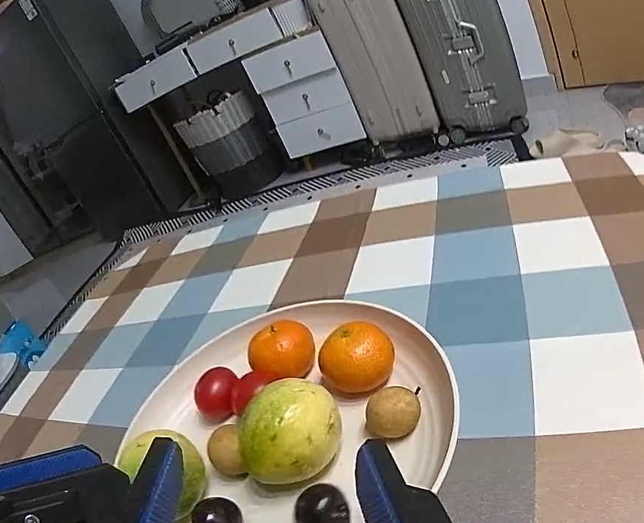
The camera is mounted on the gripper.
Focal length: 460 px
How far off is the spot at column 266, row 172 from whoever took this picture, in m? Round it. Leave out the unit. -> 2.0
How far does the camera sit from the spot at column 213, row 75, in m? Round it. Leave out the unit. -> 2.1
Report the depth value at the spot at column 617, row 254. Report lengths in m. Round it. Leave out the unit. -> 0.3
Roughly how far is the spot at column 388, row 18 from the spot at column 617, row 254 in the actual scene, in m? Round it. Leave out the unit. -> 1.5
What's the depth of the spot at column 375, row 133 in this frame, in m? Round it. Leave out the unit. -> 1.8
What distance separates the spot at column 525, row 63 from the camera, in m? Round it. Leave out the unit. -> 1.9
How much extra distance from the camera does the spot at column 174, row 150 have compared with the spot at column 388, row 18, in m? Round it. Leave out the unit. -> 0.7
Let me check the distance from the spot at column 525, row 63 to the spot at column 213, row 75. Report lengths in m. Round it. Leave out the unit. -> 1.5
